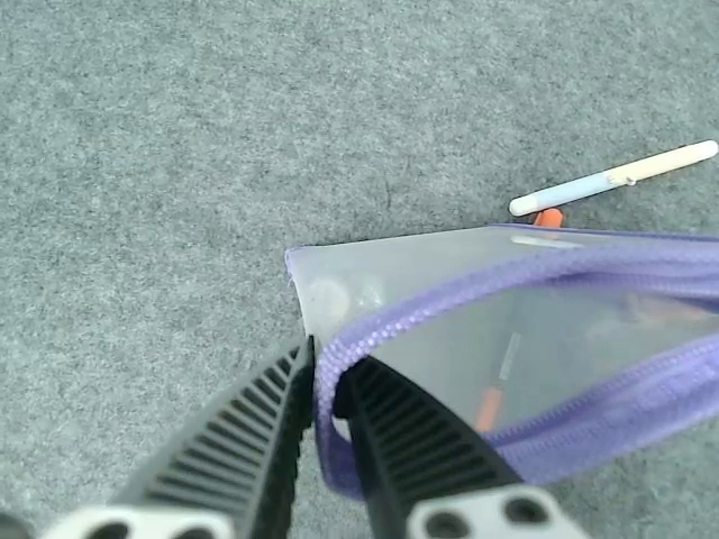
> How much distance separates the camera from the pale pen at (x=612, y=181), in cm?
Measured from the camera, the pale pen at (x=612, y=181) is 31.4 cm away.
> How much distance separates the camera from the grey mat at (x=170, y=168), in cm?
Measured from the camera, the grey mat at (x=170, y=168) is 31.0 cm away.
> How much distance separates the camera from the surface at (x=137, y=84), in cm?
Measured from the camera, the surface at (x=137, y=84) is 31.8 cm away.
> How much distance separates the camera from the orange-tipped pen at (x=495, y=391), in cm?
Measured from the camera, the orange-tipped pen at (x=495, y=391) is 28.3 cm away.
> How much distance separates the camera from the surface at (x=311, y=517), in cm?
Measured from the camera, the surface at (x=311, y=517) is 28.2 cm away.
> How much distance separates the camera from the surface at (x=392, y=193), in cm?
Measured from the camera, the surface at (x=392, y=193) is 31.4 cm away.
